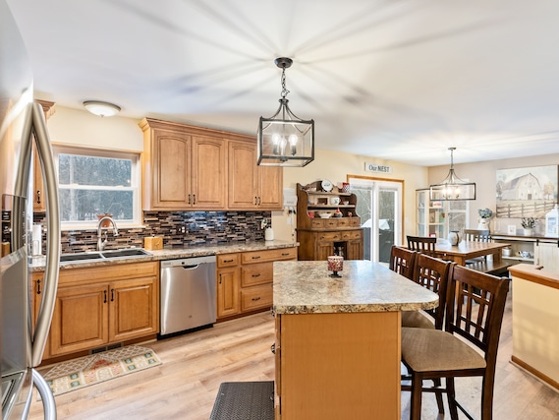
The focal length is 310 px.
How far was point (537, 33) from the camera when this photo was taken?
178cm

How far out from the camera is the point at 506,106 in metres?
3.01

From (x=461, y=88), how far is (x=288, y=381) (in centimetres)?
268

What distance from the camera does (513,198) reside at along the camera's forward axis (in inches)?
224

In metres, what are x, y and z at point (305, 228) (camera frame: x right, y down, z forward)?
(0.40, 0.28, 4.68)

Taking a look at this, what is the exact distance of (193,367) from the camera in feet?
8.86

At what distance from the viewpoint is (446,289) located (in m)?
1.87

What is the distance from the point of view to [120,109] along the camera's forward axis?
3283 millimetres

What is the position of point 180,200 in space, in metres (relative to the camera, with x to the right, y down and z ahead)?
(-1.14, -0.11, 3.61)

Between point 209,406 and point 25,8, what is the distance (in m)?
2.61

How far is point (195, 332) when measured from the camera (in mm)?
3437

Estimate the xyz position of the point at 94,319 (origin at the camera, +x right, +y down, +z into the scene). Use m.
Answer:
(-1.68, 0.99, 2.89)

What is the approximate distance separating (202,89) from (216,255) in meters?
1.77

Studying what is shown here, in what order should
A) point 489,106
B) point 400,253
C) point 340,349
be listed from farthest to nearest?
1. point 489,106
2. point 400,253
3. point 340,349

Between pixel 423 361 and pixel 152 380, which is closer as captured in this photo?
pixel 423 361

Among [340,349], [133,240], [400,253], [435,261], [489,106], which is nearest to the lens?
[340,349]

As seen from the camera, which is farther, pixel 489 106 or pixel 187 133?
pixel 187 133

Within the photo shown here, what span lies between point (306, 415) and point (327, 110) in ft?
9.02

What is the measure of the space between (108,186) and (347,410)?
11.0ft

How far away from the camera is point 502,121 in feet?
11.5

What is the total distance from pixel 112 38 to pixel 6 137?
1.70 metres

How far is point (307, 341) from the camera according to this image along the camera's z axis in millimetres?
1444

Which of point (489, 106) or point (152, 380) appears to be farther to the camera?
point (489, 106)
